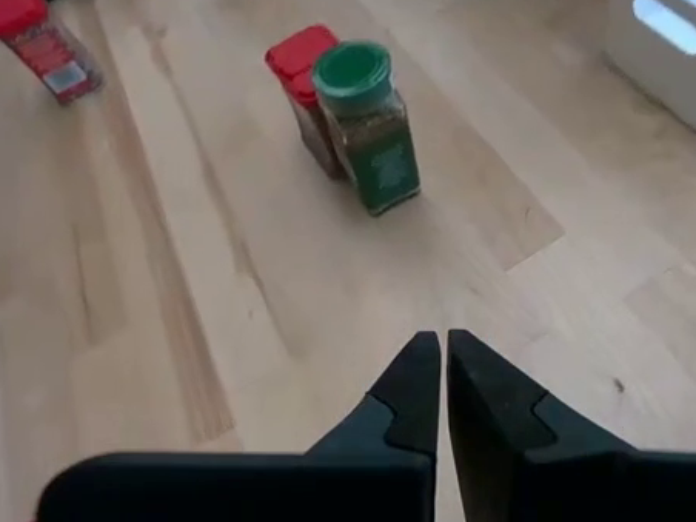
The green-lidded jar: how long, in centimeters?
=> about 10.7 cm
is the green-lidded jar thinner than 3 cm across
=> no
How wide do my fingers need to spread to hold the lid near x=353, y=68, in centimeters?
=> about 4.1 cm
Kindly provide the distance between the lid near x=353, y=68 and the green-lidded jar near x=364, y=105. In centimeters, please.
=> about 2.2 cm
